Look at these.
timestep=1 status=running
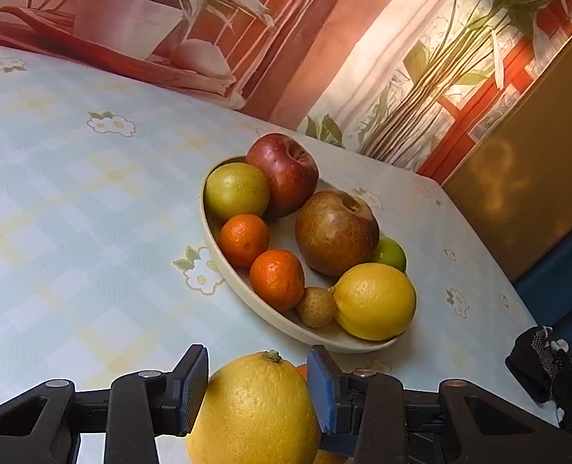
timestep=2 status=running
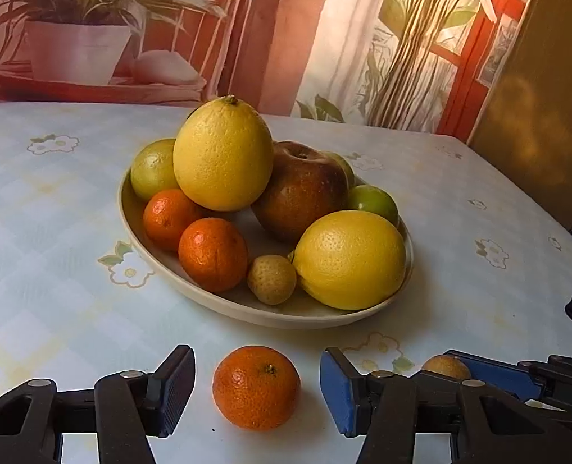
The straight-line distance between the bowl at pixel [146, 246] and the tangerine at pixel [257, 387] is 104 mm.
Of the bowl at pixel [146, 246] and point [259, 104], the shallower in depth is the bowl at pixel [146, 246].
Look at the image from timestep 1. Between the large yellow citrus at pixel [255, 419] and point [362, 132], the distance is 659 mm.
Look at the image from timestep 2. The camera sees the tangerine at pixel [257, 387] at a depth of 162 mm.
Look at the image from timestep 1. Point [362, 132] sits 731 mm from the camera.
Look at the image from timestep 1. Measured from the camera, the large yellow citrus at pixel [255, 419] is 136 mm away.
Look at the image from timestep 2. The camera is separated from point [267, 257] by 231 mm.
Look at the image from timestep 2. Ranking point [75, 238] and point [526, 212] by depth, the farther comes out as point [526, 212].
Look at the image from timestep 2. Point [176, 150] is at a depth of 223 mm.
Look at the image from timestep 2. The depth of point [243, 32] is 522 mm.
